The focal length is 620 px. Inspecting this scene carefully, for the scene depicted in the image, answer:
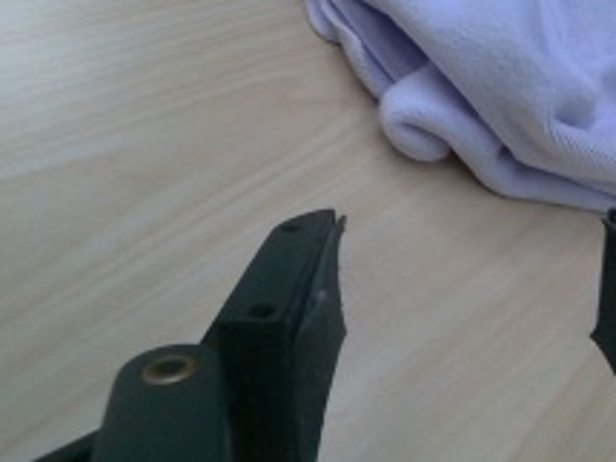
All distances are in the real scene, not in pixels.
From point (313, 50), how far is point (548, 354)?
16.3 centimetres

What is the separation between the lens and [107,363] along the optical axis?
6.94 inches

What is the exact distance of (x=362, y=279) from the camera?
20.6 centimetres

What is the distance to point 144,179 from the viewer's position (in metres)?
0.215

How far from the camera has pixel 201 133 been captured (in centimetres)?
23.3

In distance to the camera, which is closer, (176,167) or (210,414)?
(210,414)

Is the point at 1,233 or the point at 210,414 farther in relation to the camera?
the point at 1,233

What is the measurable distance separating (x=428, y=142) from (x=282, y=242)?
148 mm

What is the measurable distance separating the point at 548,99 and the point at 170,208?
13.2cm

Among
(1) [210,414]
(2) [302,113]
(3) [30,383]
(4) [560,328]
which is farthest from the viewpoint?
(2) [302,113]

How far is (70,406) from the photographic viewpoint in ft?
0.551

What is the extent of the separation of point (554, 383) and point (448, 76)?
114mm

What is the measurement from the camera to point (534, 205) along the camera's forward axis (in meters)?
0.242

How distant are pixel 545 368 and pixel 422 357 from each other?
0.043 meters

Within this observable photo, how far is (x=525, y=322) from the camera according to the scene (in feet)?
0.675

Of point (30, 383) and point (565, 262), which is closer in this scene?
point (30, 383)

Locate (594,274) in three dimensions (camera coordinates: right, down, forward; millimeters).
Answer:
(110, 17, 225)

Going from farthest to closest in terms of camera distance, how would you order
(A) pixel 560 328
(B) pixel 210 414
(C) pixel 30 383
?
(A) pixel 560 328
(C) pixel 30 383
(B) pixel 210 414

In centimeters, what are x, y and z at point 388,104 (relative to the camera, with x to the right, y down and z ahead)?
(3.0, -4.7, 23.0)

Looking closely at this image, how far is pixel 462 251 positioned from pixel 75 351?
127 mm

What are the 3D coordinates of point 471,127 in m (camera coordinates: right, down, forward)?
(0.060, -0.038, 0.223)

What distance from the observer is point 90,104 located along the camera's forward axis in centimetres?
23.1

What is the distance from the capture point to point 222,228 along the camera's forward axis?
0.209m
